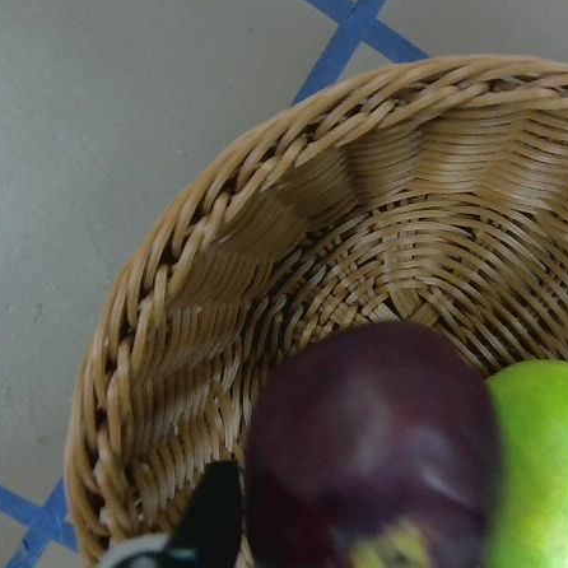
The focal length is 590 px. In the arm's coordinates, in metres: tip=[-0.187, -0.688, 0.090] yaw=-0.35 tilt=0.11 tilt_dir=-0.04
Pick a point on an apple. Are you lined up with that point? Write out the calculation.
Apple: pixel (563, 411)
Going straight down, the gripper lands at: (404, 475)
Error right in the image ≈ 0.055 m
Error up in the image ≈ 0.006 m
Image right, in the arm's axes = (cos(yaw), sin(yaw)) = (cos(-0.35), sin(-0.35)) = (0.939, -0.343)
Image up, in the arm's axes = (-sin(yaw), cos(yaw)) = (0.343, 0.939)
Move = error right · image right + error up · image up = 0.055 · (0.939, -0.343) + 0.006 · (0.343, 0.939) = (0.054, -0.013) m
New position = tip + move = (-0.187, -0.688) + (0.054, -0.013) = (-0.133, -0.701) m
Distance to move = √(0.054² + (-0.013)²) = 0.056 m
Lined up (within 0.02 m)? 0.056 ≥ 0.02, so no
